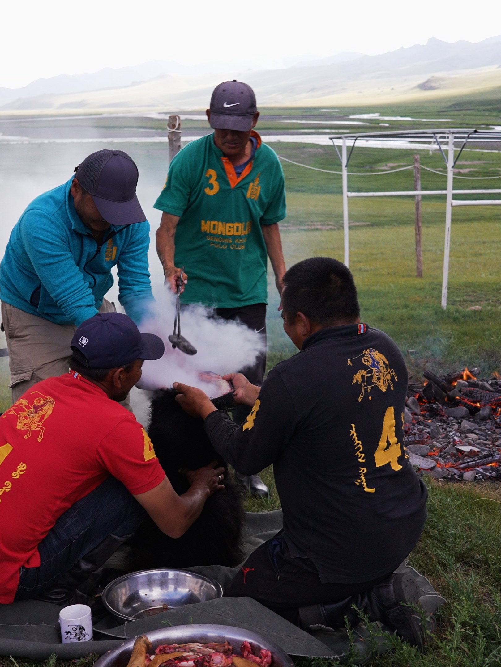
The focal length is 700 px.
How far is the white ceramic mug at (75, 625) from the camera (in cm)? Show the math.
Edges: (75, 604), (75, 642)
True size: about 16.6 cm
Size in pixels = 642 - 604 = 38 px
Depth = focal length * true size / size in pixels = 700 * 16.6 / 38 = 305.8 cm
